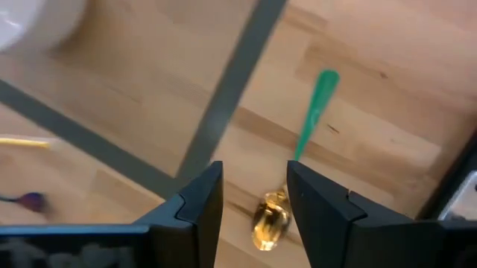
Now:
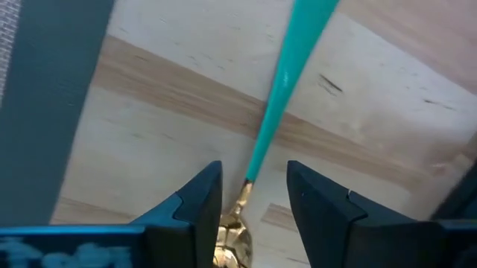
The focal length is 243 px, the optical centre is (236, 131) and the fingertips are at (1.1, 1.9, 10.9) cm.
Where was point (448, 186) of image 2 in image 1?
[422, 197]
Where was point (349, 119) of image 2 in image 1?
[345, 147]
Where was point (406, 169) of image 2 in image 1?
[390, 182]
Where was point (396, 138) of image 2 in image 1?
[378, 161]
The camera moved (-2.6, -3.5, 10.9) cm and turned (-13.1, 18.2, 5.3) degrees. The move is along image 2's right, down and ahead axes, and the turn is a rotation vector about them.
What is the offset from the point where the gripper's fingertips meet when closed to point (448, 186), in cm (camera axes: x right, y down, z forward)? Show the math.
Same point in image 1: (422, 197)
Lens distortion: small
With the camera's turn undone = (422, 197) rotated by (13.1, -18.2, -5.3) degrees = (320, 123)
Shift in x = 320 - 448 = -128 px
Pixels from centre = 320 - 236 = 84 px
Depth = (focal length × move right - pixels from centre × move ahead) / shift = (243 × (-2.6) - 84 × 10.9) / (-128) = (-631.8 - 915.6) / (-128) = -1547.4 / (-128) = 12.1 cm
Right of the camera ≈ 10.7 cm
Down from the camera ≈ 2.8 cm
Offset = (right, down, depth) - fingertips = (10.7, 2.8, 12.1) - (1.1, 1.9, 10.9) = (9.6, 0.9, 1.2) cm
Between the fingers? no
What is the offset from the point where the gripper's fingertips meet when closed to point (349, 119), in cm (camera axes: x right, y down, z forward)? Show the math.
Same point in image 1: (345, 147)
Lens distortion: small
With the camera's turn undone = (345, 147) rotated by (13.1, -18.2, -5.3) degrees = (261, 86)
Shift in x = 261 - 349 = -88 px
Pixels from centre = 261 - 236 = 25 px
Depth = (focal length × move right - pixels from centre × move ahead) / shift = (243 × (-2.6) - 25 × 10.9) / (-88) = (-631.8 - 272.5) / (-88) = -904.3 / (-88) = 10.3 cm
Right of the camera = (x - centre x) × depth / focal length = (349 - 236) × 10.3 / 243 = 4.8 cm
Down from the camera = (y - centre y) × depth / focal length = (119 - 131) × 10.3 / 243 = -0.5 cm
Offset = (right, down, depth) - fingertips = (4.8, -0.5, 10.3) - (1.1, 1.9, 10.9) = (3.7, -2.4, -0.6) cm
Between the fingers? no
